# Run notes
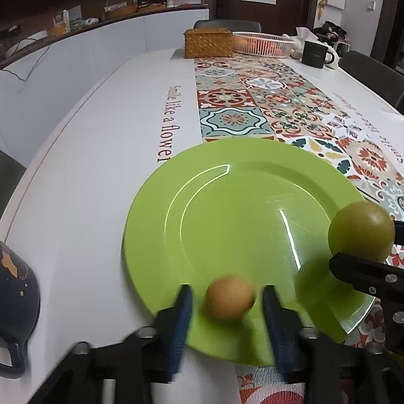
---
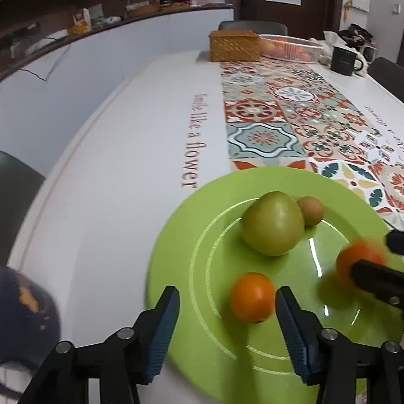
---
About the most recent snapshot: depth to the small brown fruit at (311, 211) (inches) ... 7
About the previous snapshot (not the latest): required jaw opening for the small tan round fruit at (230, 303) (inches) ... 1
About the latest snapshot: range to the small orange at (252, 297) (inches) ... 5
